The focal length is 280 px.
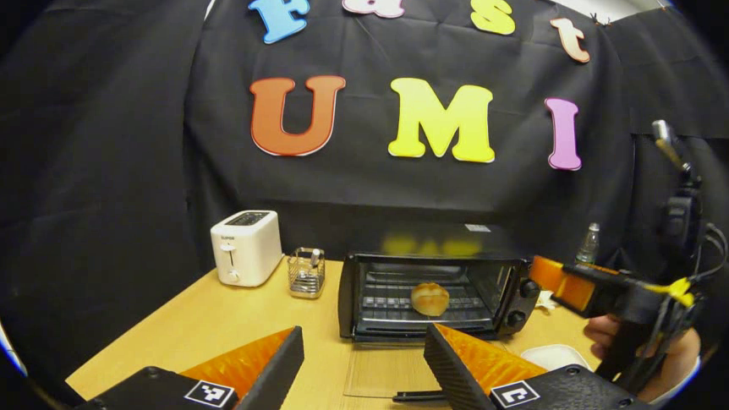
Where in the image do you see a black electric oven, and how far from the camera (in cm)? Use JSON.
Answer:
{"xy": [435, 296], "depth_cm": 41.1}

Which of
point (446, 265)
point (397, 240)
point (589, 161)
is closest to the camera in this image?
point (446, 265)

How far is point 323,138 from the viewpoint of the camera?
2.453ft

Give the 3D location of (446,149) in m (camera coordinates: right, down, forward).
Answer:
(0.237, -0.185, 0.741)

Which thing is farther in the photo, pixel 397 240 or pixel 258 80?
pixel 258 80

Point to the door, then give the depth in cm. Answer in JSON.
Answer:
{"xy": [385, 369], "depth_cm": 33.7}

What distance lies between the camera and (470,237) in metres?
0.45

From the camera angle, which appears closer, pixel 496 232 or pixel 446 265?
pixel 446 265

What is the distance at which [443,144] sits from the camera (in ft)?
2.43

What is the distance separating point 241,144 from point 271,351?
0.78 metres

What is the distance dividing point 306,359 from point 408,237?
0.29 m

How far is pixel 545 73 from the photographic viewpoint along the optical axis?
2.216 feet

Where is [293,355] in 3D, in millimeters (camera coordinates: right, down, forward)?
(-38, 89, 118)

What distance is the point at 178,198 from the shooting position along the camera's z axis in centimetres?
69.8

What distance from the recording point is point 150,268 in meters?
0.59

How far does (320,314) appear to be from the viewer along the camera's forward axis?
478mm

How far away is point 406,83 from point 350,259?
2.068 ft

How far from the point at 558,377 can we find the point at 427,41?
0.94 metres

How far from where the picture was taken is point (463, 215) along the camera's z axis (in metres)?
0.76
